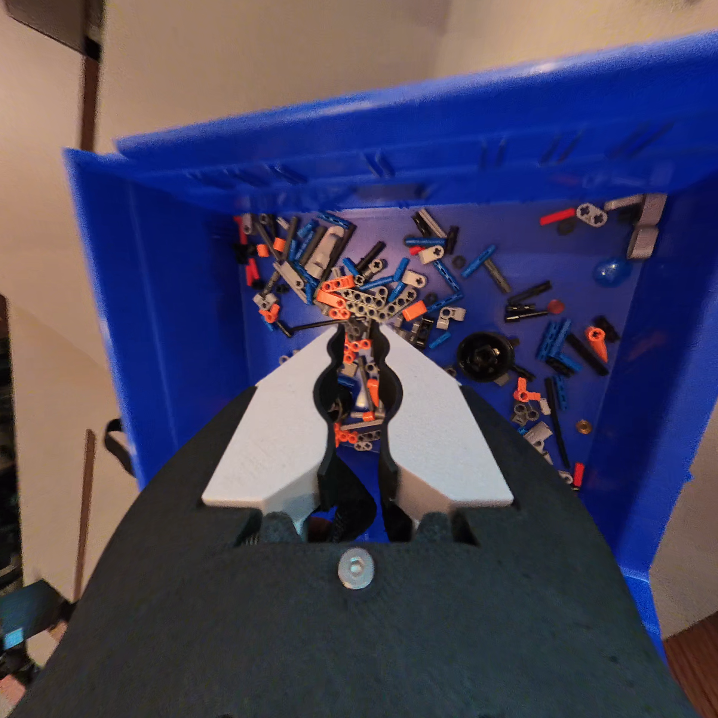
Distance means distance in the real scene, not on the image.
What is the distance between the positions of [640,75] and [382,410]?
19.6 centimetres

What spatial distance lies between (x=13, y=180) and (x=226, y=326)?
0.294m

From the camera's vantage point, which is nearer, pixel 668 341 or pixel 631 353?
pixel 668 341

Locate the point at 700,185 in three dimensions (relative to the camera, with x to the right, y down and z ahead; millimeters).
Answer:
(146, -74, 129)

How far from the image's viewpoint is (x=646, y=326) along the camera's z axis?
153 millimetres

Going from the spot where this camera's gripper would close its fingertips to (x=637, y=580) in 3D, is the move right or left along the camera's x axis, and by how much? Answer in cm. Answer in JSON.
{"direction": "right", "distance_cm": 14.3}

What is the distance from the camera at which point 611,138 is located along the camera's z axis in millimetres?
104

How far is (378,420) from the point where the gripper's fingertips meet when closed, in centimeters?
10.5

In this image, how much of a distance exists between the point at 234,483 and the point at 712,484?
0.269 meters

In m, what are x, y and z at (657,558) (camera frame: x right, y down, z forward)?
(0.200, 0.134, 0.202)

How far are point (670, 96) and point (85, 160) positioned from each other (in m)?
0.225

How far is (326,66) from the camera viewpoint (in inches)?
7.35

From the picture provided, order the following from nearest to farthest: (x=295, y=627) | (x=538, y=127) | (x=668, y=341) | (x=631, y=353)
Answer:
(x=295, y=627) < (x=538, y=127) < (x=668, y=341) < (x=631, y=353)

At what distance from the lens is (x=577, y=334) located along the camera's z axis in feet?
0.587

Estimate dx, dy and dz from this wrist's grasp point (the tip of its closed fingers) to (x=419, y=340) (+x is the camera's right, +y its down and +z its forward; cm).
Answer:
(4.1, 0.3, 5.3)

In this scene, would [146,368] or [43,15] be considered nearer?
[146,368]

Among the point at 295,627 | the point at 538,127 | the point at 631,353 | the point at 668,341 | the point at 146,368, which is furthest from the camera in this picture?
the point at 146,368

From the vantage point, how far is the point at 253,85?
20.3 centimetres

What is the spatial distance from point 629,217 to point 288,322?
8.58 inches

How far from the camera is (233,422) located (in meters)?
0.082

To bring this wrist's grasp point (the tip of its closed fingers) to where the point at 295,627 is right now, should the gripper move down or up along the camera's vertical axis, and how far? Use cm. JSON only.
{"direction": "down", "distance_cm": 5.4}

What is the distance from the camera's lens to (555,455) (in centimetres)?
20.2

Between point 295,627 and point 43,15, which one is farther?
point 43,15

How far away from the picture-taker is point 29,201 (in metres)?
0.303

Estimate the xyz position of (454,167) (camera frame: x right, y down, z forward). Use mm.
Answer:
(42, -84, 132)

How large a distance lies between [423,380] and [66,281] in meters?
0.406

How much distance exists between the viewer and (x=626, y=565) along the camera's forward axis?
0.520 feet
